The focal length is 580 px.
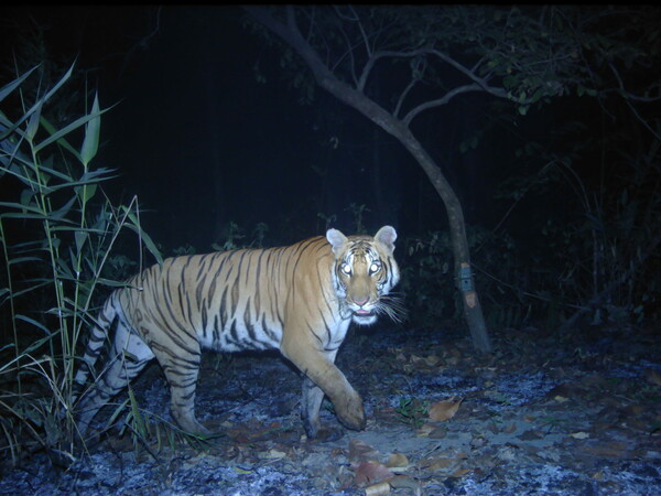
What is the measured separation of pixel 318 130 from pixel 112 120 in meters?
4.72

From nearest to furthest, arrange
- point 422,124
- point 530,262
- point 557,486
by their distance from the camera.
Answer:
point 557,486, point 530,262, point 422,124

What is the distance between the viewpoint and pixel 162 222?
14.2 metres

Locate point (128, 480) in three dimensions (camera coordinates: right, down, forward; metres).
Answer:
(-1.10, 1.26, 3.15)

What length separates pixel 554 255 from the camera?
6816 millimetres

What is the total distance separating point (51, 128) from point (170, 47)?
426 inches

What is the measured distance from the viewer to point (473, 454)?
3119 mm

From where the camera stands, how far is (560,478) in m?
2.80

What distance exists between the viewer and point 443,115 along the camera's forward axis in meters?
10.5

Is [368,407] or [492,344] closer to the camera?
[368,407]

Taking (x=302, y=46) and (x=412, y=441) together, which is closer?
(x=412, y=441)

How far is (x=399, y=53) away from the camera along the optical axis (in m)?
5.49

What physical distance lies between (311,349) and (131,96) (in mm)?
11448

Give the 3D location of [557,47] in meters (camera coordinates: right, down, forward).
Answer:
(1.94, -1.71, 4.96)

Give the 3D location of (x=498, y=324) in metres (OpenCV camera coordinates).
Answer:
(1.88, 0.86, 6.50)

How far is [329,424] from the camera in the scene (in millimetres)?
3898

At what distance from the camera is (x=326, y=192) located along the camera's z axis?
10.8 meters

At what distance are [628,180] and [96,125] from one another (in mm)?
5235

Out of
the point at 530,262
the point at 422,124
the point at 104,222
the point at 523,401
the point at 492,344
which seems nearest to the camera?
the point at 104,222

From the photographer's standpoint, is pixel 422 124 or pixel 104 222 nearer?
pixel 104 222

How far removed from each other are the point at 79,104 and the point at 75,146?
69 centimetres

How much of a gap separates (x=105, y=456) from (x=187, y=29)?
10951 mm

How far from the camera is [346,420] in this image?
3379 millimetres
